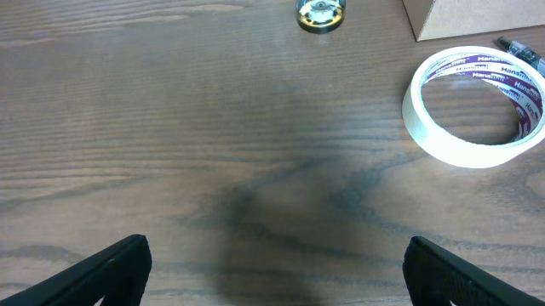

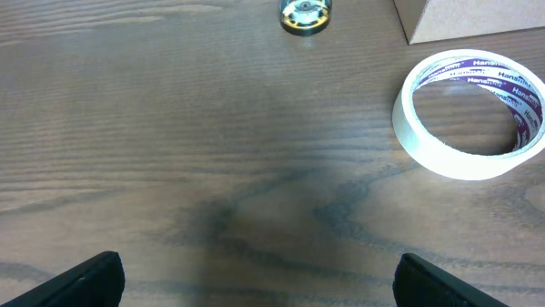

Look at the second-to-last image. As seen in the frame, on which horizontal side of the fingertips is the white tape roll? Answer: right
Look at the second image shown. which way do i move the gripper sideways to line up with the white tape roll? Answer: right
